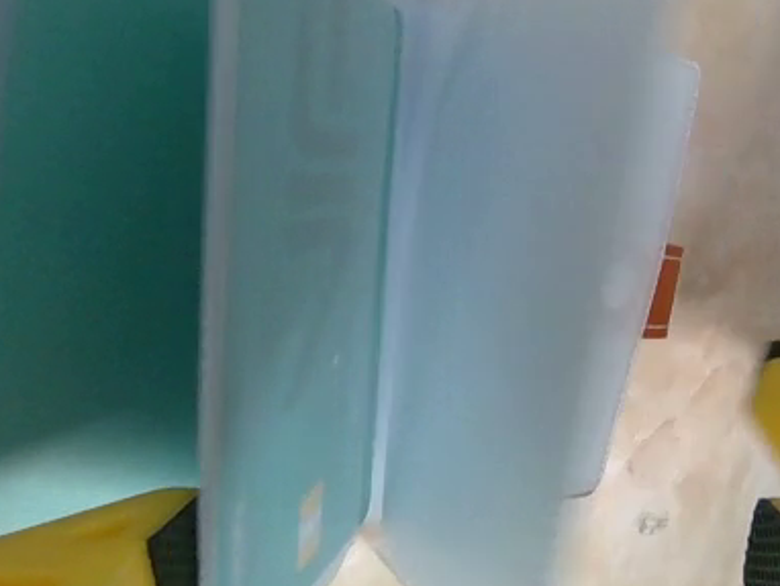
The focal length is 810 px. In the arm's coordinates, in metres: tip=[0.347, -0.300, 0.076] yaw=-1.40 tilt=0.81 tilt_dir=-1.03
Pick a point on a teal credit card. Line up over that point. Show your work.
Teal credit card: pixel (82, 405)
Going straight down, the gripper lands at: (318, 437)
Error right in the picture ≈ -0.027 m
Error up in the picture ≈ 0.008 m
Picture right, in the arm's axes = (cos(yaw), sin(yaw)) = (cos(-1.40), sin(-1.40)) = (0.170, -0.985)
Picture up, in the arm's axes = (-sin(yaw), cos(yaw)) = (0.985, 0.170)
Move = error right × picture right + error up × picture up = -0.027 × (0.170, -0.985) + 0.008 × (0.985, 0.170) = (0.003, 0.028) m
Goal = tip + move = (0.347, -0.300) + (0.003, 0.028) = (0.350, -0.272) m
Length of the move = √(0.003² + 0.028²) = 0.028 m
Lined up already (within 0.02 m)? 0.028 ≥ 0.02, so no
